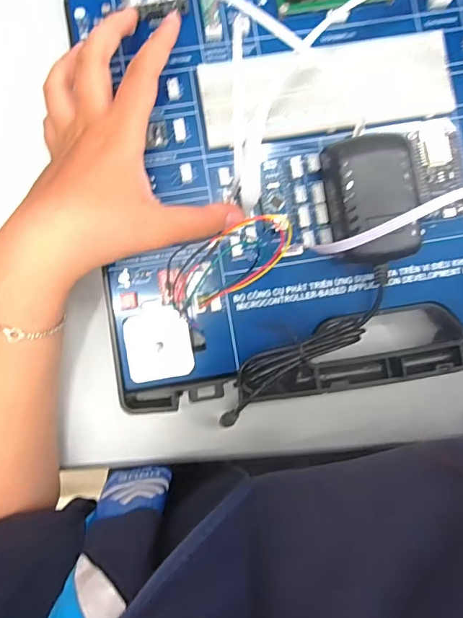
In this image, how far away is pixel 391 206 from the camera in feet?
0.84

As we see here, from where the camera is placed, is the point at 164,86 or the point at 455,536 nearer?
the point at 455,536

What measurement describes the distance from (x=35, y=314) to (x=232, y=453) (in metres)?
0.18

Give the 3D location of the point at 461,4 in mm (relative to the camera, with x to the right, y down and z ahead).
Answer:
(159, -210, 278)

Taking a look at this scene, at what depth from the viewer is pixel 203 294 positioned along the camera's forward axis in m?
0.29

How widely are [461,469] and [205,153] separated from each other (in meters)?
0.23

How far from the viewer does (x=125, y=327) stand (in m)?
0.29

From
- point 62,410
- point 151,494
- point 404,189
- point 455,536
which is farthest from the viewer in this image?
point 62,410

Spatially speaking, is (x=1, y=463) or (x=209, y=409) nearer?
(x=1, y=463)

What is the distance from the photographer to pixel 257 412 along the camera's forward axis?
13.51 inches

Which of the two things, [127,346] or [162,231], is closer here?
[162,231]

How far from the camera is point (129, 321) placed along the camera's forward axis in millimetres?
294

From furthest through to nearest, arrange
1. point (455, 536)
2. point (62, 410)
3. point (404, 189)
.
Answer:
point (62, 410) > point (404, 189) > point (455, 536)

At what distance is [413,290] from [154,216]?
0.18 m

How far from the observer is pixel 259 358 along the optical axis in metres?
0.28

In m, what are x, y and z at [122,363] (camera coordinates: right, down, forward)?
(-0.072, 0.034, 0.296)

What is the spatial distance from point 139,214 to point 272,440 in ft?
0.66

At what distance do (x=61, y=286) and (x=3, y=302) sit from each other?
0.096 feet

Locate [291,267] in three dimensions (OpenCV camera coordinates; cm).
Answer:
(4.0, -2.9, 29.4)

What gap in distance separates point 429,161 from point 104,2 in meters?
0.24

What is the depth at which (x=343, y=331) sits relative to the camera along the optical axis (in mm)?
288

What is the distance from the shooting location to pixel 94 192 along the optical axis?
22.1 cm

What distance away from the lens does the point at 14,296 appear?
0.23 m
